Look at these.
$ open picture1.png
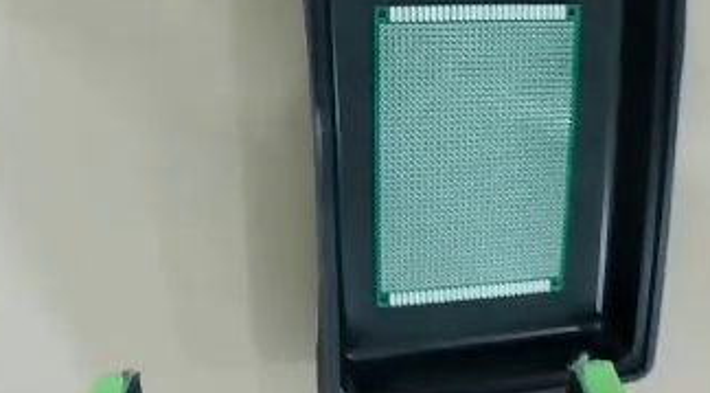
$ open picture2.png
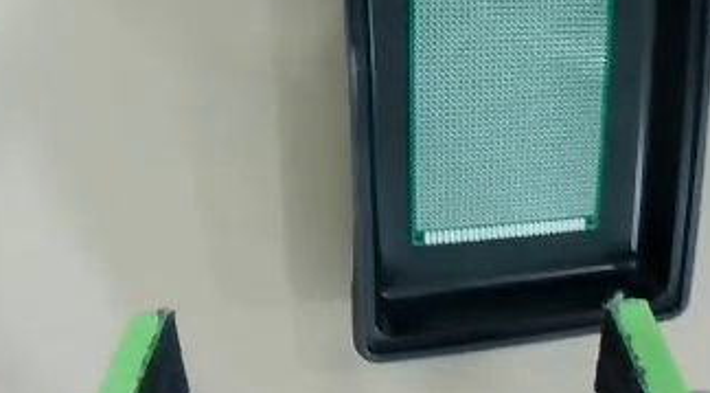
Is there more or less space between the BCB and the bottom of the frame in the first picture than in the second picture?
less

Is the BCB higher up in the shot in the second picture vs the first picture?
yes

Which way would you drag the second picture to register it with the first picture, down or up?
down

